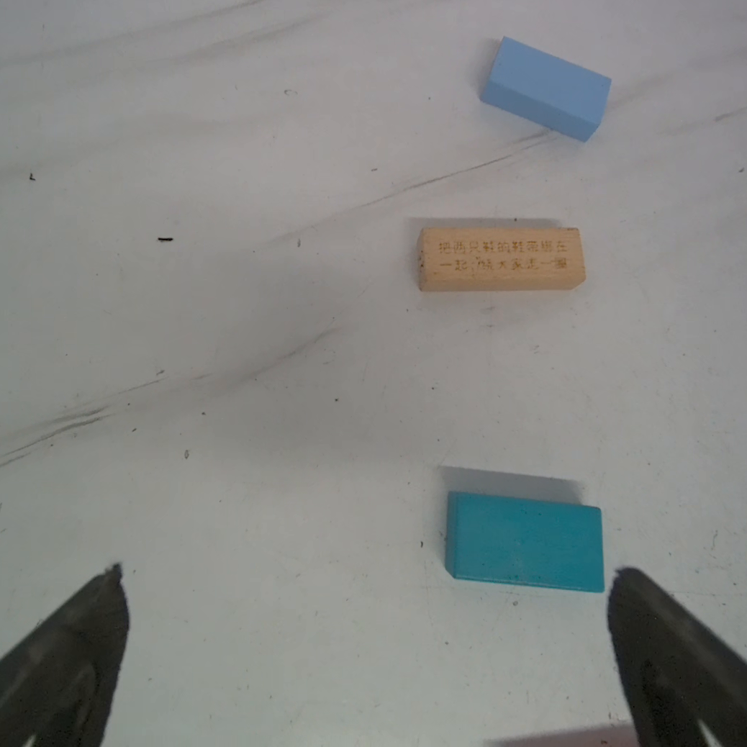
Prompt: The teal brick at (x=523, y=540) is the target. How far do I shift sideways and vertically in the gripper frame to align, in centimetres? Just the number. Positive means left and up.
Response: -7, -7

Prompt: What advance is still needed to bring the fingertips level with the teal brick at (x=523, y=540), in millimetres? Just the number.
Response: 68

